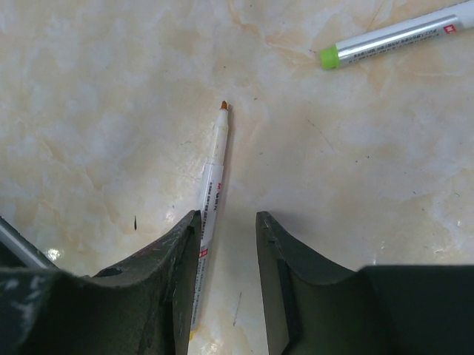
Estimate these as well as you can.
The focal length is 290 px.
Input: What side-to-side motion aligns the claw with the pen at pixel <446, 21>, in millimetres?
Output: I'd say 90 millimetres right.
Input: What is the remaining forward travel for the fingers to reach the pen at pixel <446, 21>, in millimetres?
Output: 45 millimetres in the pointing direction.
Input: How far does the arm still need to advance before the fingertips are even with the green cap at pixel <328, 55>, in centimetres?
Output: 4.9 centimetres along the approach axis.
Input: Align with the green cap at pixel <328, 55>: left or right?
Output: I'd say right.
